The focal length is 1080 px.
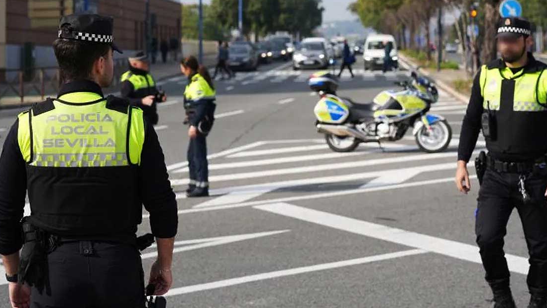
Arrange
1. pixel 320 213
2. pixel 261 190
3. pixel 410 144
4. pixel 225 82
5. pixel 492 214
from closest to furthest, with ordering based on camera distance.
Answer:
1. pixel 492 214
2. pixel 320 213
3. pixel 261 190
4. pixel 410 144
5. pixel 225 82

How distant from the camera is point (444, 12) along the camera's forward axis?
3040 inches

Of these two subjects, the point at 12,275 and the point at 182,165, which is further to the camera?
the point at 182,165

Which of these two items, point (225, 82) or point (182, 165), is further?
point (225, 82)

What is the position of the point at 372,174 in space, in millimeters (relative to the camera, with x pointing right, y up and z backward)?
(1282, -263, -14041)

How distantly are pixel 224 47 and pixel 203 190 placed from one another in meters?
36.4

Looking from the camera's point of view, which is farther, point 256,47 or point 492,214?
point 256,47

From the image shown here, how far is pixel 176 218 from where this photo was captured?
387cm

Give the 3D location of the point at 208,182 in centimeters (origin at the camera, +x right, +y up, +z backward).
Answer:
(-75, -33, -1252)

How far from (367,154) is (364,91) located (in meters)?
20.6

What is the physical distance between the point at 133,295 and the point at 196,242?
5.38 meters

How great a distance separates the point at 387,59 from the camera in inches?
2103

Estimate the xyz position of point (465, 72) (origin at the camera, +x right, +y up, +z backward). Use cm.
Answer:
(870, 368, -4909)

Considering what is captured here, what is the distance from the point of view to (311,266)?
26.3 ft

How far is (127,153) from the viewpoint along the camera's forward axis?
374 cm

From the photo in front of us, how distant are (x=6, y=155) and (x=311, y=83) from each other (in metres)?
13.4

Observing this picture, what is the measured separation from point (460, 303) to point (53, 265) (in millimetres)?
3759

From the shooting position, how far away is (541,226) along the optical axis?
6.10 m

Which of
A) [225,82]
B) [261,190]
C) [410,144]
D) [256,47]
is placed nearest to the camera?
[261,190]

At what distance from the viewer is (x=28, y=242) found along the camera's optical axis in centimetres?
368

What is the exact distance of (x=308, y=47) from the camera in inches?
2360

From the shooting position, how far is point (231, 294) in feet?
23.2

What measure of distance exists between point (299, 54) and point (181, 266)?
51.7 meters
